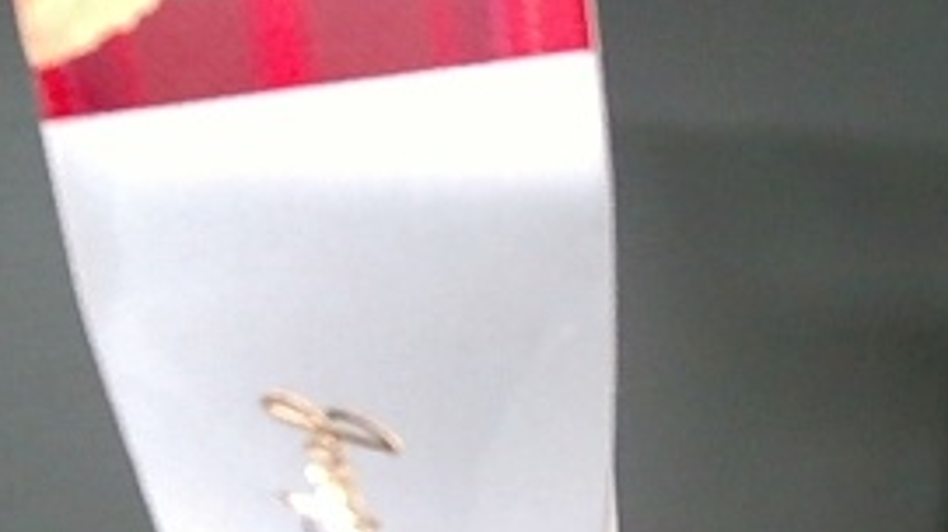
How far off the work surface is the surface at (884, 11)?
0.0cm

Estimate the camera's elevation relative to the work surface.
35.6cm

